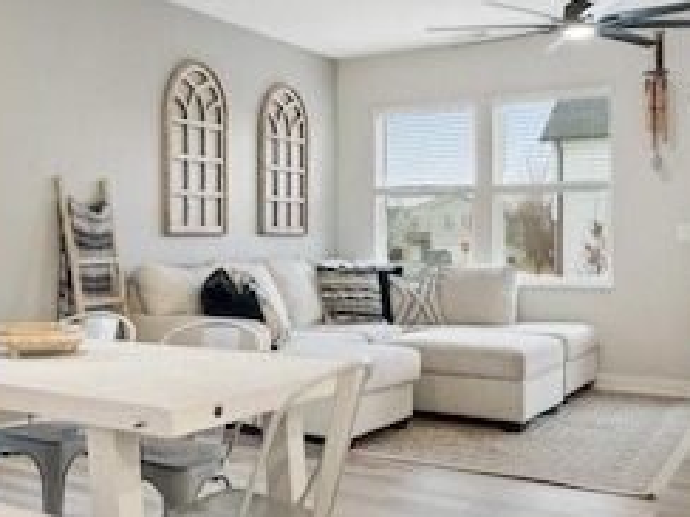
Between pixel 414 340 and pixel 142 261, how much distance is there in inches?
68.8

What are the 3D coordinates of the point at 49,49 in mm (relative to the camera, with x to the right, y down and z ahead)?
(-1646, -1174, 4854)

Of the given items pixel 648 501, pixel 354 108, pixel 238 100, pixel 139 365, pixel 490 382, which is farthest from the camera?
pixel 354 108

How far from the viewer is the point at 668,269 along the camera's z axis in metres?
7.04

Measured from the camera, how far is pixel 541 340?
19.8ft

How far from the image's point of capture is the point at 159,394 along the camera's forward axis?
2.05 metres

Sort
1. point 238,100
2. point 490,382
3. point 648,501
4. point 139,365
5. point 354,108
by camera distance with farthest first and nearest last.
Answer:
point 354,108
point 238,100
point 490,382
point 648,501
point 139,365

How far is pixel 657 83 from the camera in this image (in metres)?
6.88

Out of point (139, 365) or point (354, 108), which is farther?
point (354, 108)

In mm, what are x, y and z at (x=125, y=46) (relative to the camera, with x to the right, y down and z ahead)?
(-1358, -1319, 5479)

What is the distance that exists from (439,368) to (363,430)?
2.78ft

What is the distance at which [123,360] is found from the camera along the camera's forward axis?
2574 mm

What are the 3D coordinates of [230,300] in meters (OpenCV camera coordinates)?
(-0.68, 0.24, 5.30)

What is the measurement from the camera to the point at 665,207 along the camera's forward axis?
703 cm

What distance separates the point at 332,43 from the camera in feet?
24.3

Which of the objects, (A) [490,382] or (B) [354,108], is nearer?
(A) [490,382]

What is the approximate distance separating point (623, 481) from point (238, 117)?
11.7 feet

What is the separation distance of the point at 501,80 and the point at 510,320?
193 centimetres

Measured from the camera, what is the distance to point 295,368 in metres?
2.49

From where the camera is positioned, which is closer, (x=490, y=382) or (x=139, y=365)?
(x=139, y=365)

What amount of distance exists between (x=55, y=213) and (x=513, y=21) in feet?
12.1

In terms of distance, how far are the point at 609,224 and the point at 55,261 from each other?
4196 mm

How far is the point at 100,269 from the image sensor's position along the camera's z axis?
5069mm
